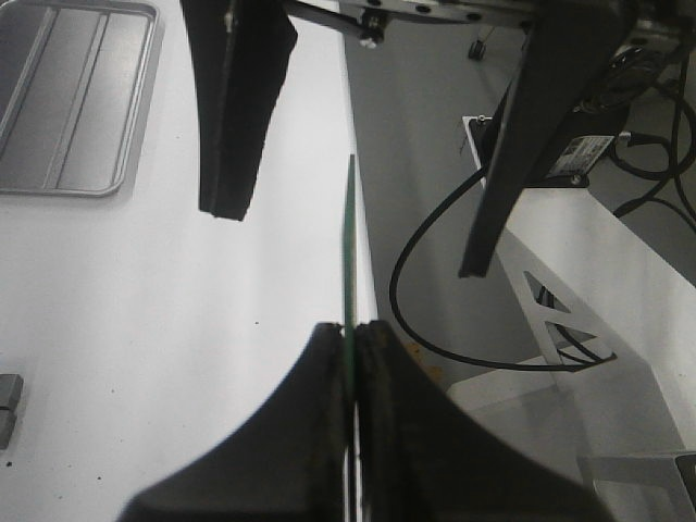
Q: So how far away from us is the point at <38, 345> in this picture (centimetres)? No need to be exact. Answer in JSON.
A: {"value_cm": 33}
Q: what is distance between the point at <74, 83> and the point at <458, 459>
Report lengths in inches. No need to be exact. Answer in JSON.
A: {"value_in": 19}
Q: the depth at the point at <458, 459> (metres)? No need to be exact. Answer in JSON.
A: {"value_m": 0.07}
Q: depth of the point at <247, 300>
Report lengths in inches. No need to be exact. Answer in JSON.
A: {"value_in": 14}
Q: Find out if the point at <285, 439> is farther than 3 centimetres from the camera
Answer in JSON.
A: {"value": true}
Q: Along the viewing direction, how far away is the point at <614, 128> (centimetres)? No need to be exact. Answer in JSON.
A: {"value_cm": 44}
